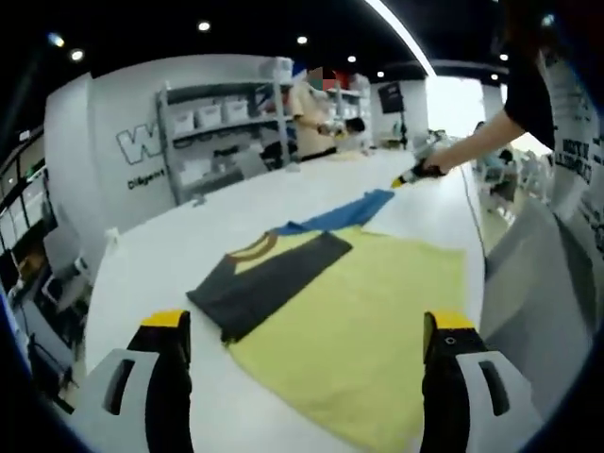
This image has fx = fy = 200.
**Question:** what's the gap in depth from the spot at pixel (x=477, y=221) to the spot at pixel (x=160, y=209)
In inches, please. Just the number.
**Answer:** 66.4

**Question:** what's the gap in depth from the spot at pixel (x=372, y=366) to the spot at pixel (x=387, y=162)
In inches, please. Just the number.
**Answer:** 40.1

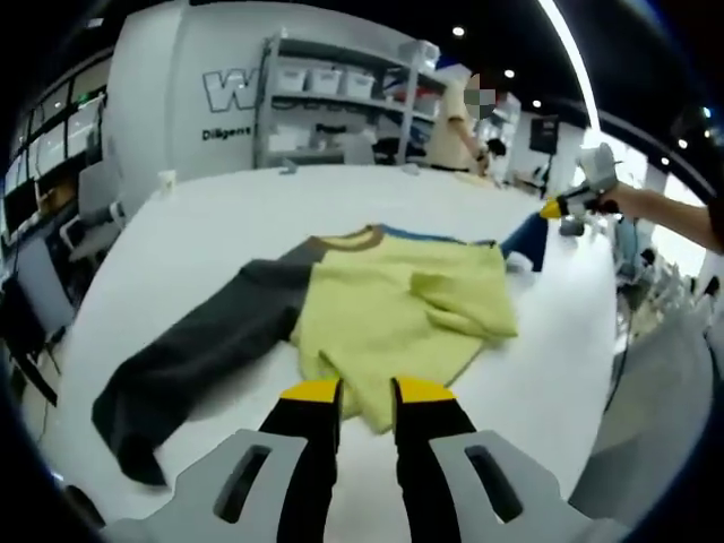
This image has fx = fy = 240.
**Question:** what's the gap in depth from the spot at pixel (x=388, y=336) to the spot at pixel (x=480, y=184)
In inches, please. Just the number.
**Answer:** 38.9

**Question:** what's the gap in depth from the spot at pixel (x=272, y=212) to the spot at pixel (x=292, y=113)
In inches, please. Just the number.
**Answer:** 65.4

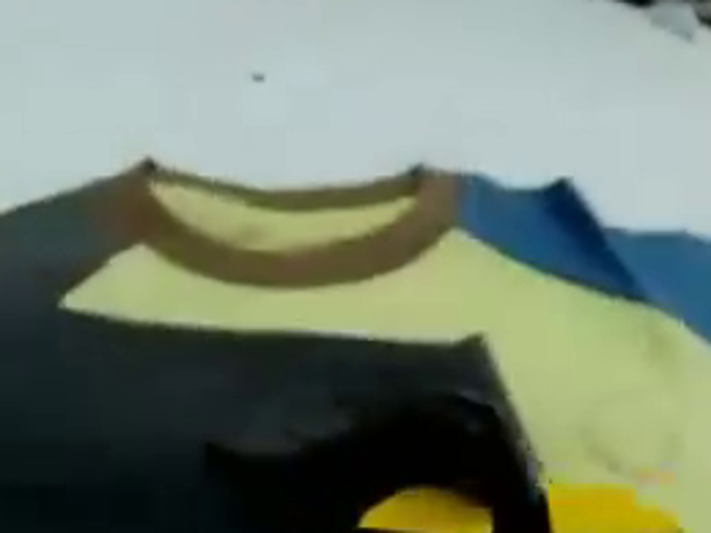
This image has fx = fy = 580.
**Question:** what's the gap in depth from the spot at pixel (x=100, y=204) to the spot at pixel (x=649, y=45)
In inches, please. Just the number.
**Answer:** 14.0

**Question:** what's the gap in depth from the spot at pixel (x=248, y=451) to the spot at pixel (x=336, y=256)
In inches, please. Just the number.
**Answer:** 2.6

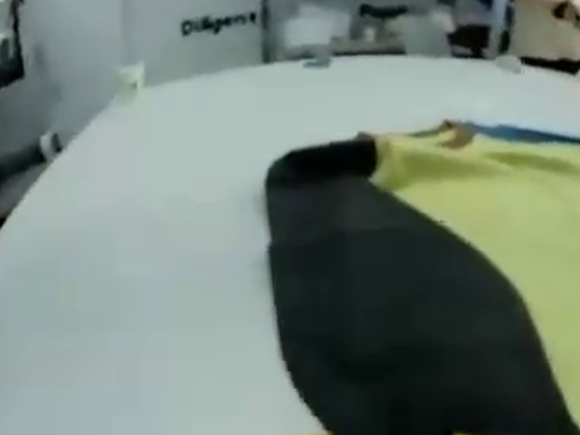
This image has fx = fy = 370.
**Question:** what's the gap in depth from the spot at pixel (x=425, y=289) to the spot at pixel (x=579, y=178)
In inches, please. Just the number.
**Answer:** 4.1

